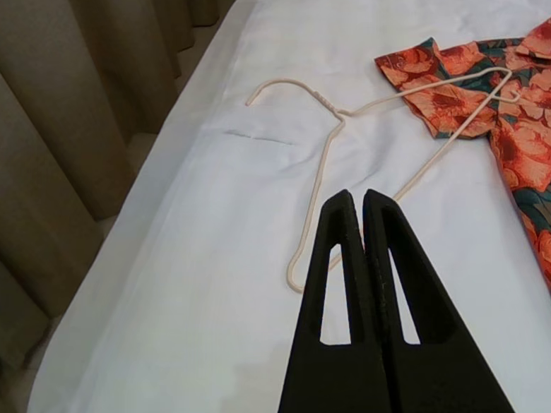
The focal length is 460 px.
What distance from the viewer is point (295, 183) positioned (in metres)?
0.416

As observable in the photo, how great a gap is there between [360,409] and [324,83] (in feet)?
1.626

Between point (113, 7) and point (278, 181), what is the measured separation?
0.905 m

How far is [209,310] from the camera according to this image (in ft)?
1.017

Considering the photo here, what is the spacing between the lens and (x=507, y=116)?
48.2cm

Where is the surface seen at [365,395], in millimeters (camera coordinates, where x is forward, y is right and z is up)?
(70, 14, -30)

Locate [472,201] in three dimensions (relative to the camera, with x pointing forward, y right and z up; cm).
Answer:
(40.1, 18.1, 0.5)

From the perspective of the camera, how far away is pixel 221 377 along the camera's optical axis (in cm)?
27.6

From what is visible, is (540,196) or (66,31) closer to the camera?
(540,196)

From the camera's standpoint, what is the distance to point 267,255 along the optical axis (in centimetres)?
35.3

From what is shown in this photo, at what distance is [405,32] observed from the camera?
25.22 inches

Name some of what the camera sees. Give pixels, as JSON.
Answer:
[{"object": "hanger", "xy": [325, 157]}]

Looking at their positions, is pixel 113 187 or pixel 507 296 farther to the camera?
pixel 113 187

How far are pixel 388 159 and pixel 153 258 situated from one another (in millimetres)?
243

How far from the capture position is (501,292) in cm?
33.1

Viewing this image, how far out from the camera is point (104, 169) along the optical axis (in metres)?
1.090

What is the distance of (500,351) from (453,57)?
42.1 cm

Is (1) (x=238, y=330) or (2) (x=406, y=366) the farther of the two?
(1) (x=238, y=330)
